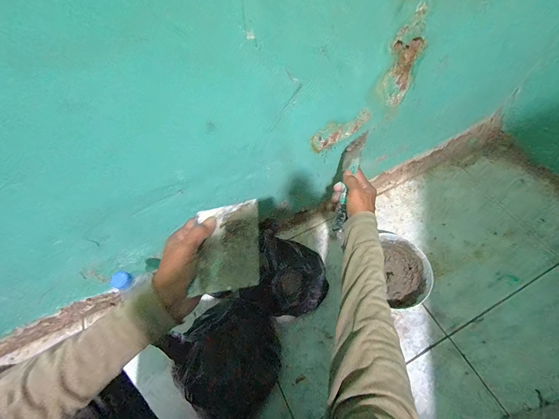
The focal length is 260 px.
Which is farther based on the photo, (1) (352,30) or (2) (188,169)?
(2) (188,169)

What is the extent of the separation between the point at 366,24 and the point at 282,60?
5.62 inches

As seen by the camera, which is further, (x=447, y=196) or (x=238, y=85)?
(x=447, y=196)

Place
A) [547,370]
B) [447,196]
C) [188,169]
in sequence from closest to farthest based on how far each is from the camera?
1. [188,169]
2. [547,370]
3. [447,196]

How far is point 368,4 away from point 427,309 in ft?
2.156

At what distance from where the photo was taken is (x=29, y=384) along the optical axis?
23.9cm

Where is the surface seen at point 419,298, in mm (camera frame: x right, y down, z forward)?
(332, 211, 616)

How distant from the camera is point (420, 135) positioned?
0.748 meters

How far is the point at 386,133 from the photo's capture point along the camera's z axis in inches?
26.06

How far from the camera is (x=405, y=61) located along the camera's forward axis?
0.491 m

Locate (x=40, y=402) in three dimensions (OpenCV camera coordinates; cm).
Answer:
(-22.4, 18.1, 24.4)

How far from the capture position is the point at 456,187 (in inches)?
32.98

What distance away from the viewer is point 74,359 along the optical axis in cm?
25.5

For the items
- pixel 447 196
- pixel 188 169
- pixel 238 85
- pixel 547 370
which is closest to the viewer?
pixel 238 85

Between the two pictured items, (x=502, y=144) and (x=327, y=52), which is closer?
(x=327, y=52)

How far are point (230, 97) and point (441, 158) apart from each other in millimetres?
801

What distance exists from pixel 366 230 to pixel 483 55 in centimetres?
52.1

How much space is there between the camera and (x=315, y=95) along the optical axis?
0.460 m

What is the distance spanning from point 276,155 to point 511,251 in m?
0.705

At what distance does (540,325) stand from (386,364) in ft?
1.948

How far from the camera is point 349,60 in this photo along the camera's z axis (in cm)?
43.4

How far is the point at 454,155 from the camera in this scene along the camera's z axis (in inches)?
35.07

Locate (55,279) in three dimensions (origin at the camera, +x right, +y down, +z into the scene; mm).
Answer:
(-479, 149, 554)
